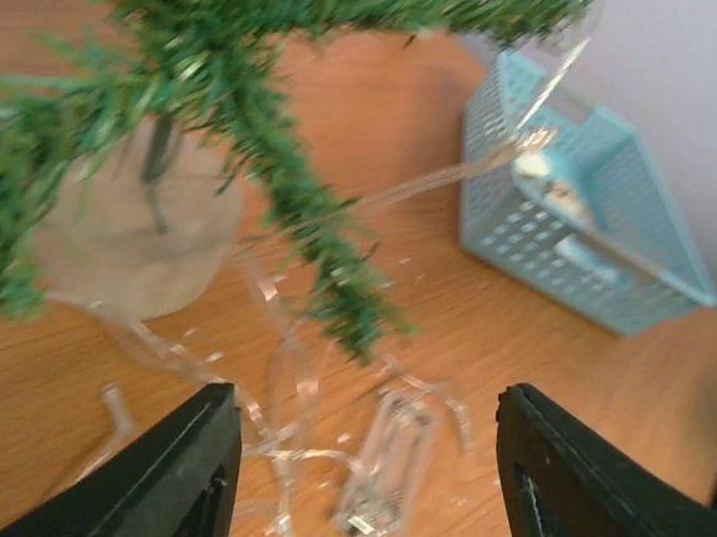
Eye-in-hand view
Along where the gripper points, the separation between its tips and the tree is 0.092 m.
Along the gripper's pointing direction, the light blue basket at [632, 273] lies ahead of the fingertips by 0.267 m.
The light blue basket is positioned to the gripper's right.
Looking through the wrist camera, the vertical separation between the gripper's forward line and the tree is 0.073 m up.
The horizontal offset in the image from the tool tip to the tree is 0.050 m to the left.
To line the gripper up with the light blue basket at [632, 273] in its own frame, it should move 0.206 m to the right and 0.115 m down.
